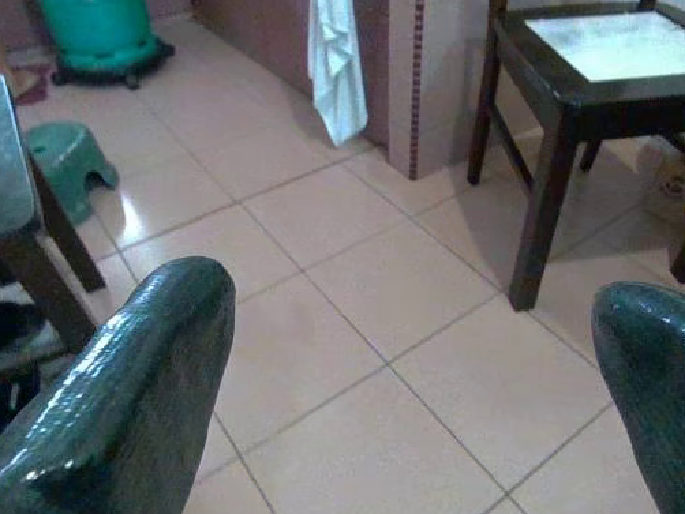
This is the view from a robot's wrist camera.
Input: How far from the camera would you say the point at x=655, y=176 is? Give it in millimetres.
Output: Estimated at 1127 mm.
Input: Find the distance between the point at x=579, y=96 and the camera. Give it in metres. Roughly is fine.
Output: Roughly 0.73 m from the viewpoint.
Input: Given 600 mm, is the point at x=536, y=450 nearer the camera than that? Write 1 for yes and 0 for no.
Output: 0
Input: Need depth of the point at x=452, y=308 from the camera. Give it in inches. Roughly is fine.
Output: Somewhere near 39 in.
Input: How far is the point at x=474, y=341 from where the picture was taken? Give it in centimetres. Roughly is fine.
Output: Its depth is about 95 cm.
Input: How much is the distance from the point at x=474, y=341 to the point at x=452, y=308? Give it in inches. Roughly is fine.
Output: They're about 3 in apart.
